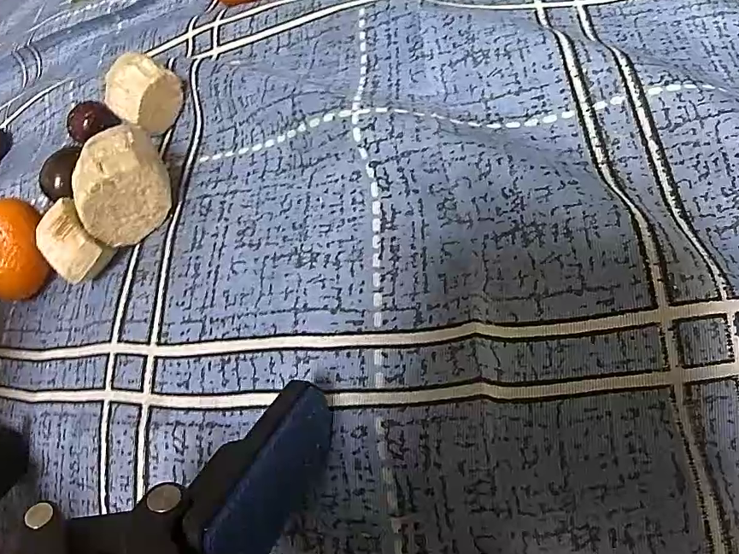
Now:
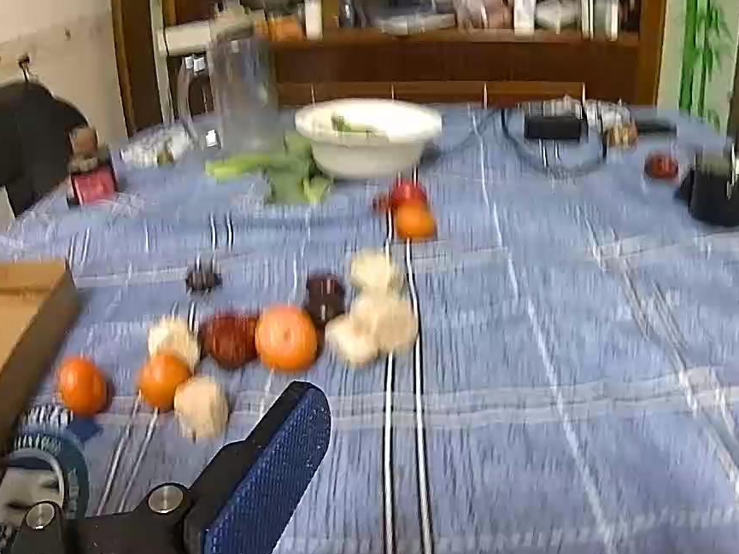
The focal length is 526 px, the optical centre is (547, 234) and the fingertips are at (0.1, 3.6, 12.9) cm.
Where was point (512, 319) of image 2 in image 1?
[330, 153]
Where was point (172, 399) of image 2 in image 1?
out of view
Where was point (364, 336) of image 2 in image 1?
[71, 233]
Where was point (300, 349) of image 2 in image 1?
[20, 266]
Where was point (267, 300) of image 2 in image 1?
[35, 166]
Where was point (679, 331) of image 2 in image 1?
[670, 181]
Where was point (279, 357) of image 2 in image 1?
out of view
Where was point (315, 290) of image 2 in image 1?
[75, 135]
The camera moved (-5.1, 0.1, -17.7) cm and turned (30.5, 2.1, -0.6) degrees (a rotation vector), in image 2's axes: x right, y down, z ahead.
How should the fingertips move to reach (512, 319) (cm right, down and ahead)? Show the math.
Same point in image 1: (330, 153)
Lens distortion: significant, but it mostly cancels in the depth
Without the rotation = (330, 153) rotated by (-30.5, -2.1, 0.6) degrees = (291, 442)
Parallax in x = 291 − 512 = -221 px
Pixels from centre = 291 − 547 = -256 px
Depth = (focal length × move right − pixels from centre × move ahead) / parallax = (526 × (-5.1) − (-256) × (-17.7)) / (-221) = (-2682.6 − 4531.2) / (-221) = -7213.8 / (-221) = 32.6 cm
Right of the camera = (x − centre x) × depth / focal length = (512 − 547) × 32.6 / 526 = -2.2 cm
Down from the camera = (y − centre y) × depth / focal length = (319 − 234) × 32.6 / 526 = 5.3 cm
Offset = (right, down, depth) − fingertips = (-2.2, 5.3, 32.6) − (0.1, 3.6, 12.9) = (-2.3, 1.7, 19.7) cm
Between the fingers? no
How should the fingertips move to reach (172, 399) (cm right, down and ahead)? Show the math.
Same point in image 1: out of view, so can't triangulate
Depth by eye ≈ 21.0 cm
Right of the camera ≈ -19.3 cm
Down from the camera ≈ 8.5 cm
Offset = (right, down, depth) − fingertips = (-19.3, 8.5, 21.0) − (0.1, 3.6, 12.9) = (-19.4, 4.9, 8.1) cm
Between the fingers? no
